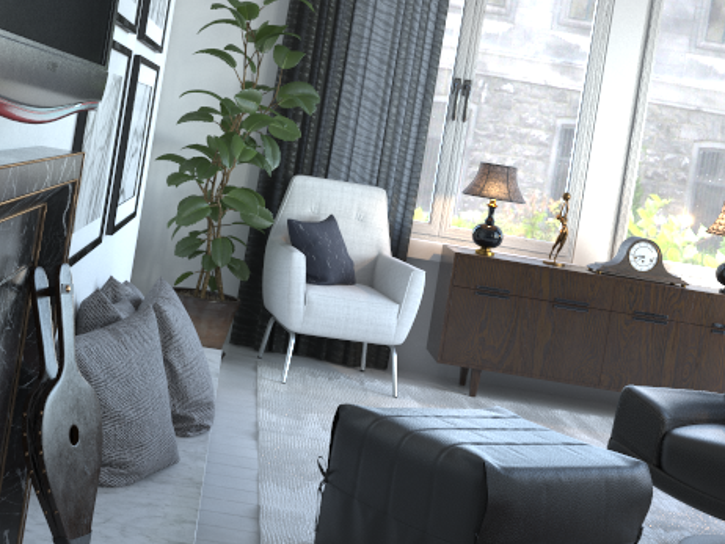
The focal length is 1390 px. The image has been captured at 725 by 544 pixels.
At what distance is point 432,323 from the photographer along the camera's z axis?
6347mm

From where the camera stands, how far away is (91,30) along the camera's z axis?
193cm

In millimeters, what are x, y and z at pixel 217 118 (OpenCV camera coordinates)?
(-668, -706, 6356)

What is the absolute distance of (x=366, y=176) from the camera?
20.6 feet

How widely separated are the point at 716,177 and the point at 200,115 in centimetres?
246

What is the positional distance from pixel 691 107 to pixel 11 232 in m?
4.97

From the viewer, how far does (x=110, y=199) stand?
392cm

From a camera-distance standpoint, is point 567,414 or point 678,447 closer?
point 678,447

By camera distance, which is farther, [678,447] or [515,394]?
[515,394]

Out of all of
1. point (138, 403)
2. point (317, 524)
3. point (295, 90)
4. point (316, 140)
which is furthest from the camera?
point (316, 140)

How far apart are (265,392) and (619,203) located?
210 centimetres

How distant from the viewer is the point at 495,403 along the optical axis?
6.05 m

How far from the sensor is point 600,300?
19.9 ft

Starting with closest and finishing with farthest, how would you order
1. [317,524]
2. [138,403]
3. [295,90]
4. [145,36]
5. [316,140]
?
[138,403] < [317,524] < [145,36] < [295,90] < [316,140]

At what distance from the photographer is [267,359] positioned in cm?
617

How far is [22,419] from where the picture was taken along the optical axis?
7.39ft

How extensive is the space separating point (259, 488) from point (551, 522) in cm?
106

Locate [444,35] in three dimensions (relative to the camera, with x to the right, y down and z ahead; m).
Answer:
(0.38, -1.10, 6.42)

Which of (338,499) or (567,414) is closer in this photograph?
(338,499)

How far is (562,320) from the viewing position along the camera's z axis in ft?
19.9

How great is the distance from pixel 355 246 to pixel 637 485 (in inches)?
115

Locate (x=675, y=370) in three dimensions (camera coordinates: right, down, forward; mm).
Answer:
(1330, 412, 6137)

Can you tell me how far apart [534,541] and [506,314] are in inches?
115
